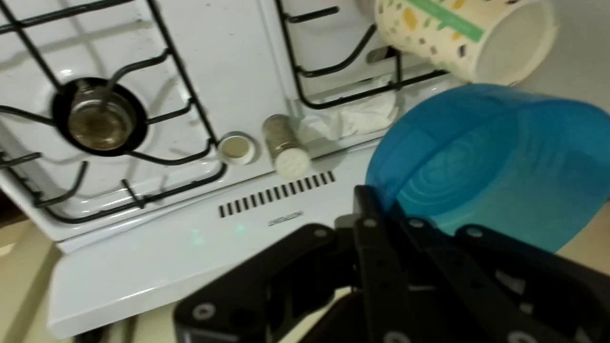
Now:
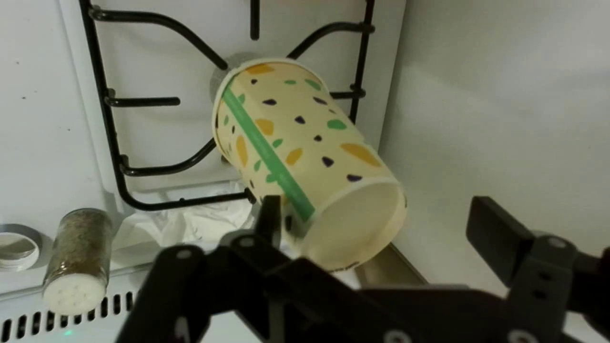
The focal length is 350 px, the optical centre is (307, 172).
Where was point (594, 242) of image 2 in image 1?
out of view
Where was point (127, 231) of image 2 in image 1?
[303, 131]
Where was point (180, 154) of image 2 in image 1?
[335, 59]
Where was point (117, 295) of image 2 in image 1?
[305, 179]
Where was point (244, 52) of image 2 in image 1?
out of view
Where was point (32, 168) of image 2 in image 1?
[241, 87]
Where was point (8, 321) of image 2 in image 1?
[245, 198]
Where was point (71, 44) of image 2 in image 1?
out of view
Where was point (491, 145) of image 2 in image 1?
out of view
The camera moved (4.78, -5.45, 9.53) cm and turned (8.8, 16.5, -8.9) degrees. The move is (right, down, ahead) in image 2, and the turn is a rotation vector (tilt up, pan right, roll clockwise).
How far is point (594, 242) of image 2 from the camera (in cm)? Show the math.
Match in image 1: out of view, so can't triangulate
Estimated depth ≈ 23.7 cm
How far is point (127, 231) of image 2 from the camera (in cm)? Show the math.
Match in image 1: (303, 131)
Lens distortion: small
Without the rotation = (303, 131) rotated by (-8.8, -16.5, 8.9) degrees = (202, 176)
Disparity in x = 202 - 127 = 75 px
Pixels from centre = 202 - 307 = -105 px
Depth = (focal length × move right - pixels from centre × move ahead) / disparity = (350 × 4.78 - (-105) × 9.53) / 75 = (1673 - (-1000.65)) / 75 = 2673.65 / 75 = 35.6 cm
